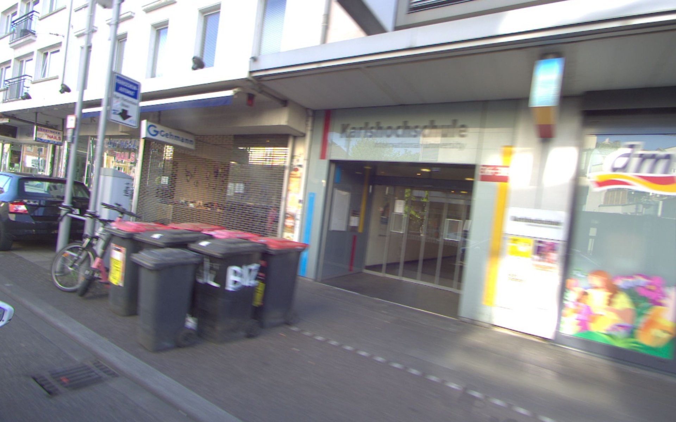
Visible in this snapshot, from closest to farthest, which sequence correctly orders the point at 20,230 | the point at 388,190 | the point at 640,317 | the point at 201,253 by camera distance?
the point at 201,253
the point at 640,317
the point at 20,230
the point at 388,190

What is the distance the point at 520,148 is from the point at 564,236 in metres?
1.37

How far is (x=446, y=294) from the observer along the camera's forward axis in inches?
291

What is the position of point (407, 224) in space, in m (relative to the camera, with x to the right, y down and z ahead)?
(1.62, 0.10, 8.34)

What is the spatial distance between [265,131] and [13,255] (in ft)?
16.8

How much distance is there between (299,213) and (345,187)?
119 centimetres

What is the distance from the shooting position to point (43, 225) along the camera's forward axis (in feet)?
21.5

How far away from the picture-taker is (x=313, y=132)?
732 centimetres

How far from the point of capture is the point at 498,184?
17.6 feet

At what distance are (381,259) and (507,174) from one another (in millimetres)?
5456

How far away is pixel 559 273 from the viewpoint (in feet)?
16.1

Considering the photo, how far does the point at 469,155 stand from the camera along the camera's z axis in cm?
559

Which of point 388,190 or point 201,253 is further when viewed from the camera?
point 388,190

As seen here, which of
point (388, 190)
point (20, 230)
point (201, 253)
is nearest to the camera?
point (201, 253)

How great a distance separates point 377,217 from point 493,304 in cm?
479

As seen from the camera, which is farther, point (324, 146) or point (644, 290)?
point (324, 146)

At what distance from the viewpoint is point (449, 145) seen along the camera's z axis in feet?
18.9

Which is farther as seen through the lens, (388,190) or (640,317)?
(388,190)

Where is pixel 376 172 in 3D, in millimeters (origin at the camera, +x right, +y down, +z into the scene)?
(943, -1170, 8834)

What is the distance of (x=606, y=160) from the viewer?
4.70m

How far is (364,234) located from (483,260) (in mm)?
3729

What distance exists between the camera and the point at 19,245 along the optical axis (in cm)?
716

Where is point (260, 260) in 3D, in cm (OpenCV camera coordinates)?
(-90, 43, 396)
